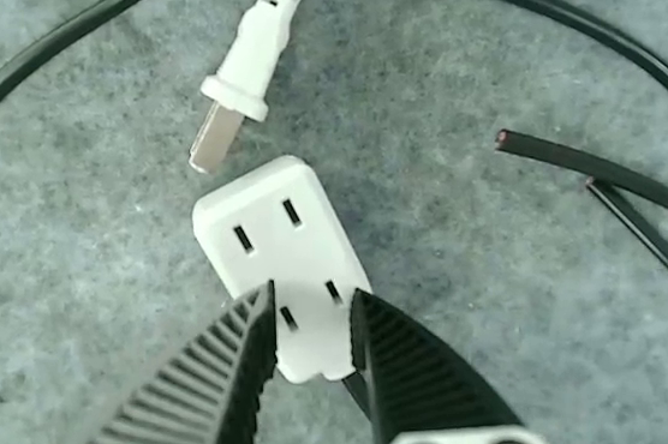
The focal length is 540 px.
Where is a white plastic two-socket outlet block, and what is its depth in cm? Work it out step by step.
Pixel: (268, 226)
Endpoints: (241, 178), (344, 376)
Span in the image = √((344 - 241)² + (376 - 178)²) = 223 px
Actual span ≈ 4.7 cm
Distance from the camera = focal length × actual span / span in the image = 540 × 4.7 / 223 = 11.4 cm
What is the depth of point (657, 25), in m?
0.116
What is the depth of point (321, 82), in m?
0.114
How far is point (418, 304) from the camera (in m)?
0.126
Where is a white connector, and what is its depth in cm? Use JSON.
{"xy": [237, 88], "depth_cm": 9.7}
